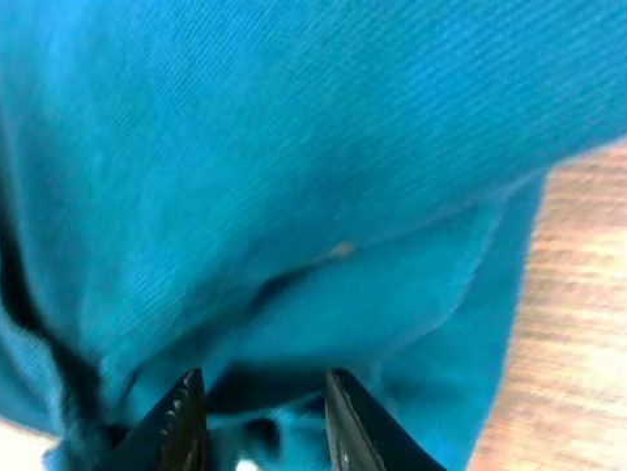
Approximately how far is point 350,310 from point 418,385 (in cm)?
3.5

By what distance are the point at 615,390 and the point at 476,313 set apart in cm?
5.0

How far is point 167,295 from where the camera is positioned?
4.45 inches

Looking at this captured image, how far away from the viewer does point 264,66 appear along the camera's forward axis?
0.105 m

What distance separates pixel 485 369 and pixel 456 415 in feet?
0.055

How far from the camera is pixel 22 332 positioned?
122 mm

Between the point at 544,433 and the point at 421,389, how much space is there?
0.156 feet

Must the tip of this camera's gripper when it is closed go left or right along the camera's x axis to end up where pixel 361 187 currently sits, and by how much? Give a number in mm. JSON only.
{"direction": "right", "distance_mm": 20}

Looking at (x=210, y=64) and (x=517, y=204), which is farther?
(x=517, y=204)

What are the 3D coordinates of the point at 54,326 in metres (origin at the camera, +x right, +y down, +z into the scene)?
(-0.079, 0.028, 0.123)

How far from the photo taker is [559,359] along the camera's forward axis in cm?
14.0

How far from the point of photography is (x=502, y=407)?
0.487 feet

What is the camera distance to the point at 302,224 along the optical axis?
0.113 m

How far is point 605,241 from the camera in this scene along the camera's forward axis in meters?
0.131

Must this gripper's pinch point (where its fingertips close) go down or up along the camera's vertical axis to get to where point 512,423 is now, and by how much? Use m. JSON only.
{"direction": "down", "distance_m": 0.029}

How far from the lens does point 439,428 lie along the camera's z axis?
0.134 m

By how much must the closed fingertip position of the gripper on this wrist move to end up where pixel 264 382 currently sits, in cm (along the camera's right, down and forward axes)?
(-0.6, 0.8, 2.8)

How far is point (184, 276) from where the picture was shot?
11.2 cm

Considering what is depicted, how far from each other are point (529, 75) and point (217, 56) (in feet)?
0.240

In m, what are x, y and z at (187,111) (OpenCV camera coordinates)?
(-0.034, -0.033, 0.111)

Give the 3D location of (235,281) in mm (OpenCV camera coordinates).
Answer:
(-22, 13, 119)

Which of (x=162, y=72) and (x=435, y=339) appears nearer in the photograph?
(x=162, y=72)

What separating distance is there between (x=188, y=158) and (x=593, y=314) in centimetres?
12.8

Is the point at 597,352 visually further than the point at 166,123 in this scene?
Yes

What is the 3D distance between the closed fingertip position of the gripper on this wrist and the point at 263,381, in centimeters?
3.0
